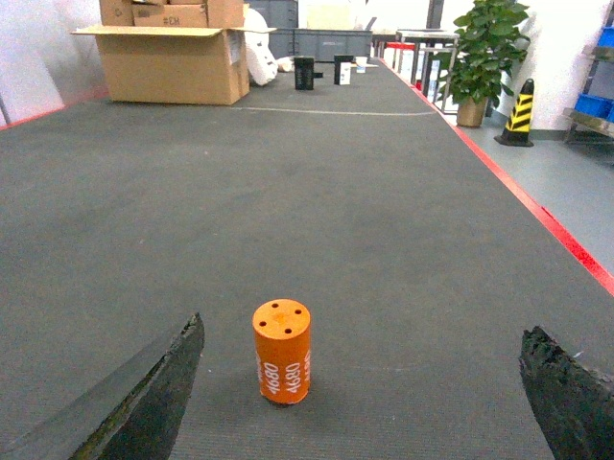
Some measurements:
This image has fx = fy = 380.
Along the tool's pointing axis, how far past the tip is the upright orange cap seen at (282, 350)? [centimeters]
approx. 13.0 centimeters
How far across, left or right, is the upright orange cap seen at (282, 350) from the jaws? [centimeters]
left 3.5 centimeters
